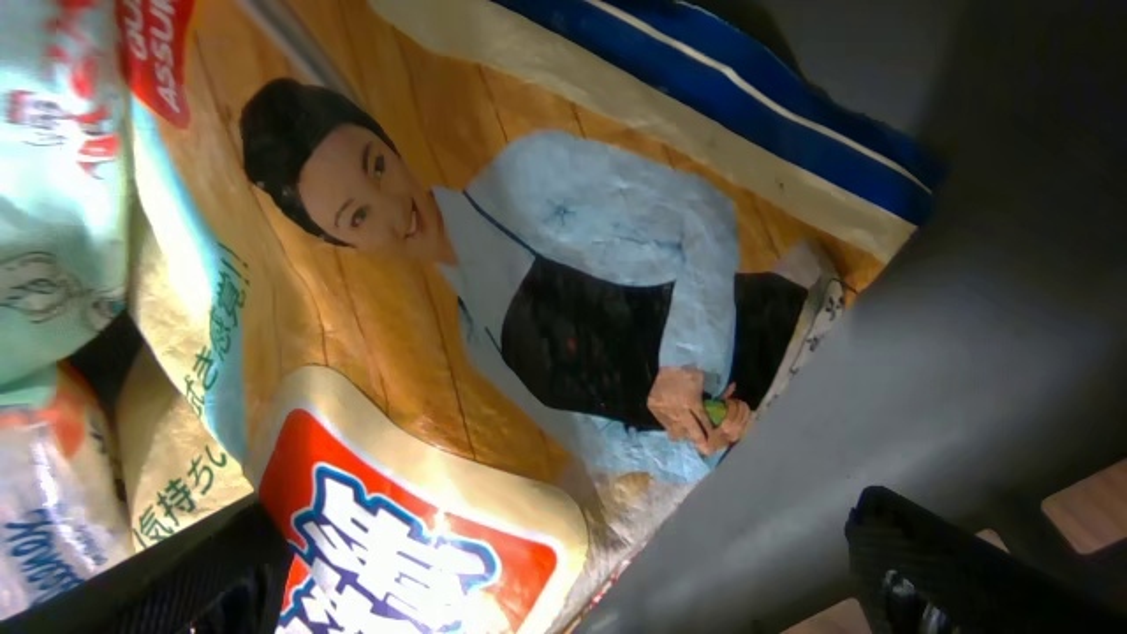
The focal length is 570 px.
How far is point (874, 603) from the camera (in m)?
0.083
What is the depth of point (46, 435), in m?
0.087
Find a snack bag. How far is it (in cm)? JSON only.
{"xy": [525, 219], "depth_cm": 8.2}
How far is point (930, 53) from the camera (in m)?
0.093
